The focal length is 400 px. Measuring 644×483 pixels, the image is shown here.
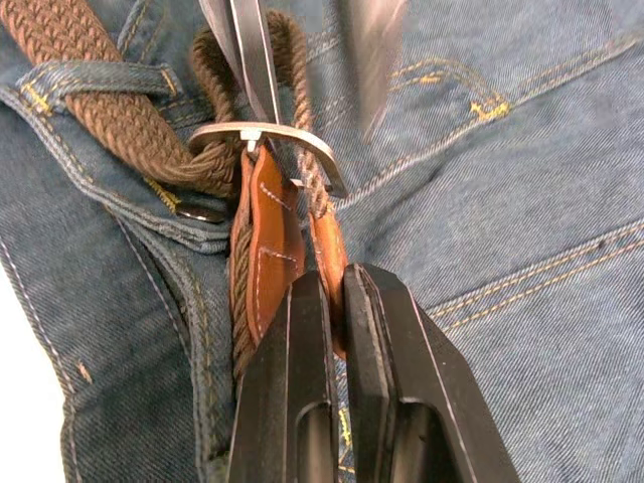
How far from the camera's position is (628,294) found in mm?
160

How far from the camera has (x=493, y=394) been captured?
145 mm

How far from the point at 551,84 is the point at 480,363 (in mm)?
138

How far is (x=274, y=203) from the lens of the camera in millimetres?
105

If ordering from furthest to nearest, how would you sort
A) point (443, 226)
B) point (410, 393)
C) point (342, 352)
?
point (443, 226) > point (342, 352) > point (410, 393)

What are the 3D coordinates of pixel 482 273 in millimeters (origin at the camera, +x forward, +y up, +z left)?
(159, -14, -65)

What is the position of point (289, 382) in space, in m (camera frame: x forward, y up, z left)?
(0.061, -0.022, 0.005)

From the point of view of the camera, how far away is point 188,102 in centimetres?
15.3

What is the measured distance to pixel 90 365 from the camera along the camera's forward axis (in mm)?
127

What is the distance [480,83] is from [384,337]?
163 millimetres

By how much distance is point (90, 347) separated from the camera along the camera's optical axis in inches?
5.04

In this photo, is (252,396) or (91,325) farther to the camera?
(91,325)

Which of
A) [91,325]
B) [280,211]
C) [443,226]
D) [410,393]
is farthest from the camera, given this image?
[443,226]

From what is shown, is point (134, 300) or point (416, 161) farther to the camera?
point (416, 161)

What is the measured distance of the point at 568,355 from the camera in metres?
0.151

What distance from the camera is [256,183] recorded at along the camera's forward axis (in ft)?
0.324

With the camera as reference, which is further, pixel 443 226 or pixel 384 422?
pixel 443 226

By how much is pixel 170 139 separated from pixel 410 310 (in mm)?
92

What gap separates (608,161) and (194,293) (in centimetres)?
18.2

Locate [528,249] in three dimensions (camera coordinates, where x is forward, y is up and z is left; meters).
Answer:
(0.163, -0.005, -0.087)

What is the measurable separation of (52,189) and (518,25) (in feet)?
0.743

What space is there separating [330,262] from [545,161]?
136 millimetres

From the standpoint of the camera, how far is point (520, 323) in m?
0.154
